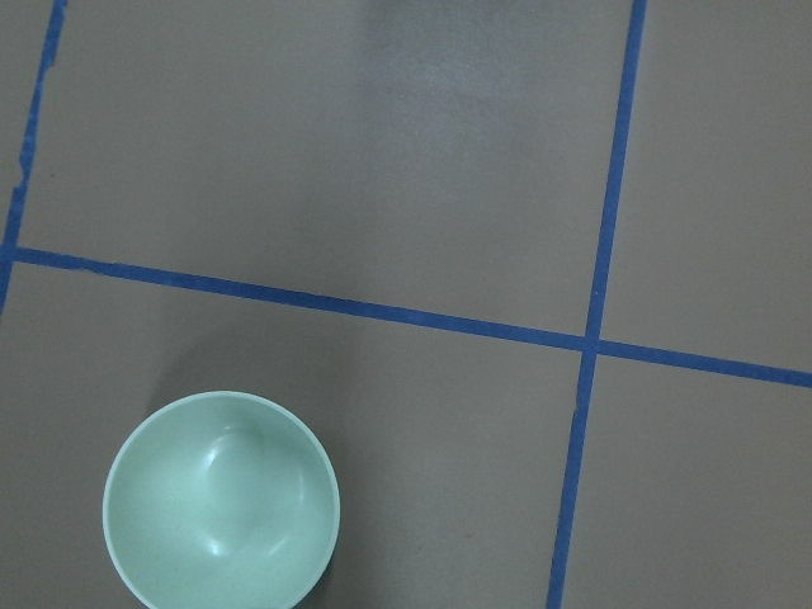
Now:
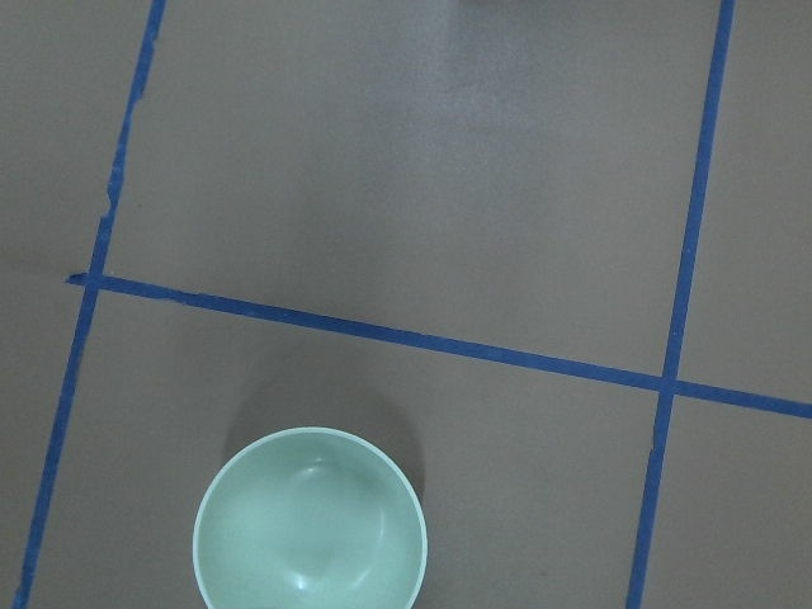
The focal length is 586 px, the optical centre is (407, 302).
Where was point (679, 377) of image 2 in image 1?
[601, 337]
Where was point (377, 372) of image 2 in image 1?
[298, 338]
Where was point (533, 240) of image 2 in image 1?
[453, 202]
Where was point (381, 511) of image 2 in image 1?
[300, 476]
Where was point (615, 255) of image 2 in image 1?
[536, 216]
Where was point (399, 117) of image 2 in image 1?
[316, 80]
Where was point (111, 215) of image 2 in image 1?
[23, 185]
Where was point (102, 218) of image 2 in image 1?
[14, 189]
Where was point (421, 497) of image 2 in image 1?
[345, 463]
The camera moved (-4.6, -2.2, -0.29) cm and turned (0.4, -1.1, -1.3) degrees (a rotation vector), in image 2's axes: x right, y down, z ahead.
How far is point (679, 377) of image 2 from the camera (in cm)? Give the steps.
In image 1: (601, 337)
Lens distortion: small
With the camera's turn undone = (601, 337) rotated by (-0.4, 1.1, 1.3) degrees = (613, 346)
Parallax in x = 613 − 679 = -66 px
Pixels from centre = 613 − 407 = 206 px
Depth = (focal length × move right − pixels from centre × move ahead) / parallax = (586 × (-4.6) − 206 × (-0.29)) / (-66) = (-2695.6 − (-59.74)) / (-66) = -2635.86 / (-66) = 39.9 cm
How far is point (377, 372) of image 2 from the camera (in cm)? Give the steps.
In image 1: (298, 338)
Lens distortion: small
With the camera's turn undone = (298, 338) rotated by (-0.4, 1.1, 1.3) degrees = (309, 340)
Parallax in x = 309 − 377 = -68 px
Pixels from centre = 309 − 407 = -98 px
Depth = (focal length × move right − pixels from centre × move ahead) / parallax = (586 × (-4.6) − (-98) × (-0.29)) / (-68) = (-2695.6 − 28.42) / (-68) = -2724.02 / (-68) = 40.1 cm
